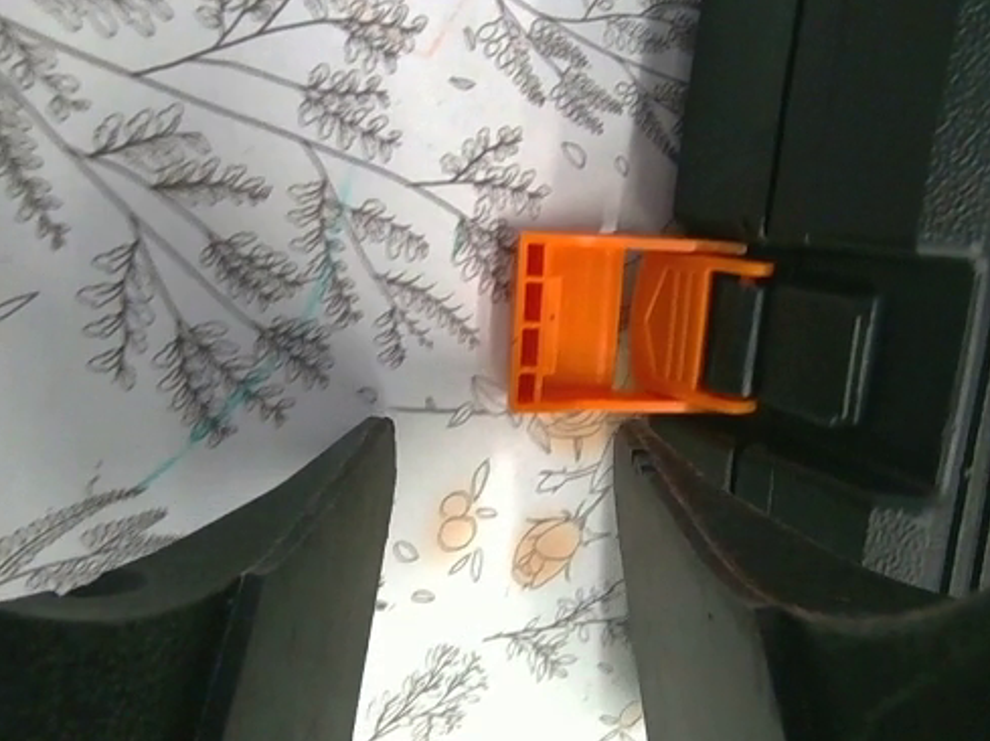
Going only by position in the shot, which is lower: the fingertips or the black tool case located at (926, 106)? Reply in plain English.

The fingertips are lower in the shot.

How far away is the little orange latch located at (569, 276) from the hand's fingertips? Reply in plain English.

Straight-line range from the fingertips to the little orange latch located at (569, 276): 3.7 cm.

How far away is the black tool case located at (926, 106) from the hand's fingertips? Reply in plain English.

Straight-line range from the fingertips to the black tool case located at (926, 106): 9.1 cm.

